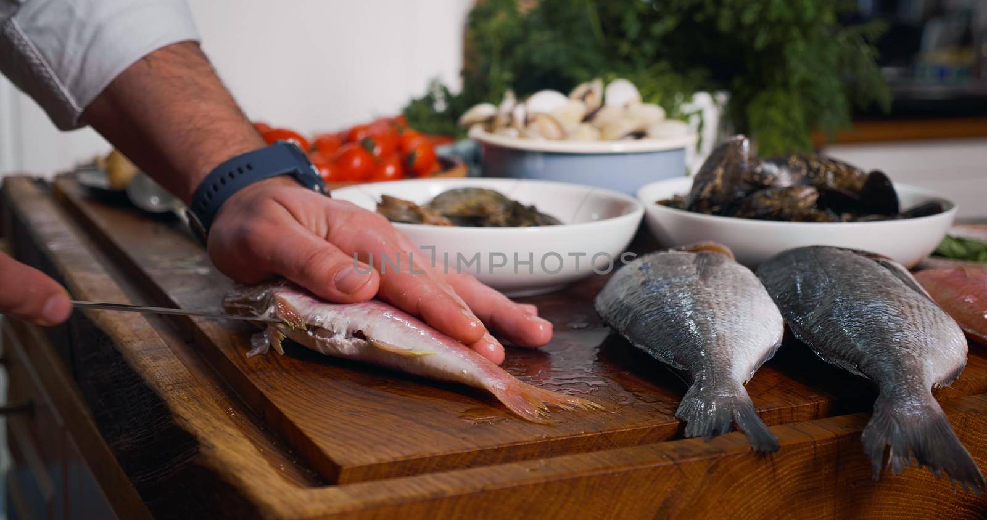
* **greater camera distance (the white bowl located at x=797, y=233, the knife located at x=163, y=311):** white bowl
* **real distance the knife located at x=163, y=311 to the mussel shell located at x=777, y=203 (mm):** 407
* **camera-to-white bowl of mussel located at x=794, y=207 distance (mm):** 814
